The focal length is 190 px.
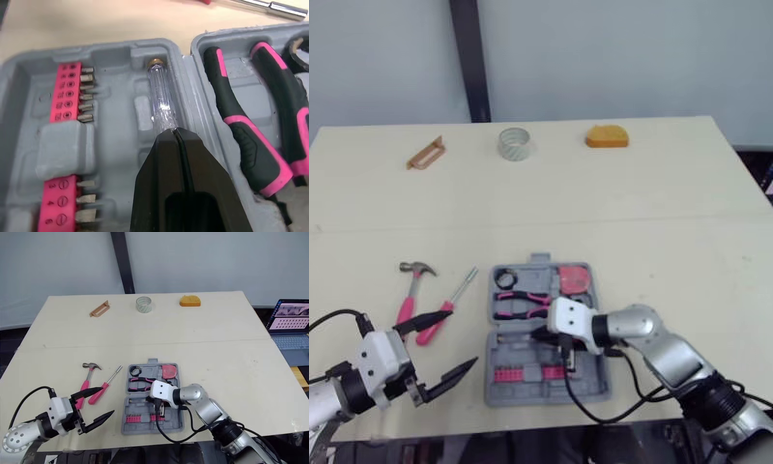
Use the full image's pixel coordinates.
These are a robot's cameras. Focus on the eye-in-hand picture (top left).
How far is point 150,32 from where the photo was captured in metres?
0.167

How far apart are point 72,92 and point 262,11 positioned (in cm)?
18.9

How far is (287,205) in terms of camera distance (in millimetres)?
88

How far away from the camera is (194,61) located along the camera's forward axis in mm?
129

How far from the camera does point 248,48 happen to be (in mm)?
143

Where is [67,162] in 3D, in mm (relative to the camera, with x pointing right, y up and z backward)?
(-44, -23, -96)

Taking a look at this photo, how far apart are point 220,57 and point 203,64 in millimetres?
12

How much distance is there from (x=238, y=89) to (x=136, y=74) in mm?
70

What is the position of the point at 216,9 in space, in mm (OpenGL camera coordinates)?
(61, 105, -184)

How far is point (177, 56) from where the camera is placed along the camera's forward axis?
12.9 cm

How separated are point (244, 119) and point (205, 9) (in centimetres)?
13.2

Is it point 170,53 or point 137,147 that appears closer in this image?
point 137,147

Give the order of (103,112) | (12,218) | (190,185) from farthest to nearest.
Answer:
(103,112) → (12,218) → (190,185)

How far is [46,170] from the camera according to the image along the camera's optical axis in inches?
3.69

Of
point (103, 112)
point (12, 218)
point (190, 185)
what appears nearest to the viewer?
point (190, 185)

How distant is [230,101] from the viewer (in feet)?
0.371

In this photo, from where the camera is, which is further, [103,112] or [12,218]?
[103,112]

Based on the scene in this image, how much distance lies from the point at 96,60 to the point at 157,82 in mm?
48

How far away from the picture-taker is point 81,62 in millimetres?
132

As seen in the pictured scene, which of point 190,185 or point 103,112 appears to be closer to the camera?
point 190,185

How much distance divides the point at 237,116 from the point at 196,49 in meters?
0.055

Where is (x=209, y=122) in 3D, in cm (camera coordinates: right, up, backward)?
(3.1, -0.3, -10.7)

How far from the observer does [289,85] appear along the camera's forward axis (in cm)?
11.6
